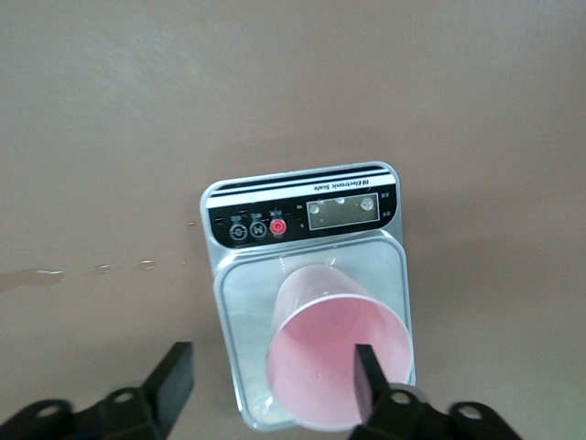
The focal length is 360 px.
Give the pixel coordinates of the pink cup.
<339, 357>
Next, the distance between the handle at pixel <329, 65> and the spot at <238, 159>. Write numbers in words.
not in view
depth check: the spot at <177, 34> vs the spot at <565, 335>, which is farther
the spot at <565, 335>
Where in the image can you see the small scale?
<302, 215>
